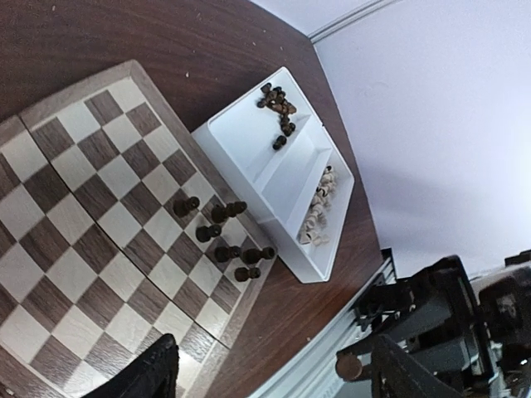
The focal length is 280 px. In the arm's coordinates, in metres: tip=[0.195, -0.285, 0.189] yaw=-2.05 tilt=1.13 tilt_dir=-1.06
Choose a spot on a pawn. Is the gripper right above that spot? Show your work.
Pawn: at (244, 274)
Spot straight below the gripper: (126, 327)
Offset right in the image ~ 0.114 m
Offset up in the image ~ 0.065 m
Image right, in the arm's axes = (cos(yaw), sin(yaw)) = (cos(-2.05), sin(-2.05)) = (-0.461, -0.887)
Image up, in the arm's axes = (-sin(yaw), cos(yaw)) = (0.887, -0.461)
Move = offset right * image right + offset up * image up = 0.114 * (-0.461, -0.887) + 0.065 * (0.887, -0.461) = (0.005, -0.131) m
Goal = tip + move = (0.195, -0.285) + (0.005, -0.131) = (0.200, -0.416) m
Length of the move = sqrt(0.005**2 + (-0.131)**2) = 0.131 m
Lined up (within 0.02 m)? 0.131 >= 0.02, so no
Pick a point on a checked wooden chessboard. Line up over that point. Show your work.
Checked wooden chessboard: at (105, 273)
Spot straight below the gripper: (126, 327)
Offset right in the image ~ -0.023 m
Offset up in the image ~ 0.039 m
Image right, in the arm's axes = (cos(yaw), sin(yaw)) = (cos(-2.05), sin(-2.05)) = (-0.461, -0.887)
Image up, in the arm's axes = (-sin(yaw), cos(yaw)) = (0.887, -0.461)
Move = offset right * image right + offset up * image up = -0.023 * (-0.461, -0.887) + 0.039 * (0.887, -0.461) = (0.045, 0.002) m
Goal = tip + move = (0.195, -0.285) + (0.045, 0.002) = (0.240, -0.283) m
Length of the move = sqrt(0.045**2 + 0.002**2) = 0.045 m
Lined up to begin with (within 0.02 m)? 0.045 >= 0.02, so no
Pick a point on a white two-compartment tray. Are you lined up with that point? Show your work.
White two-compartment tray: at (262, 174)
Spot straight below the gripper: (126, 327)
Offset right in the image ~ 0.160 m
Offset up in the image ~ 0.215 m
Image right, in the arm's axes = (cos(yaw), sin(yaw)) = (cos(-2.05), sin(-2.05)) = (-0.461, -0.887)
Image up, in the arm's axes = (-sin(yaw), cos(yaw)) = (0.887, -0.461)
Move = offset right * image right + offset up * image up = 0.160 * (-0.461, -0.887) + 0.215 * (0.887, -0.461) = (0.117, -0.241) m
Goal = tip + move = (0.195, -0.285) + (0.117, -0.241) = (0.312, -0.526) m
Length of the move = sqrt(0.117**2 + (-0.241)**2) = 0.268 m
Lined up (within 0.02 m)? 0.268 >= 0.02, so no
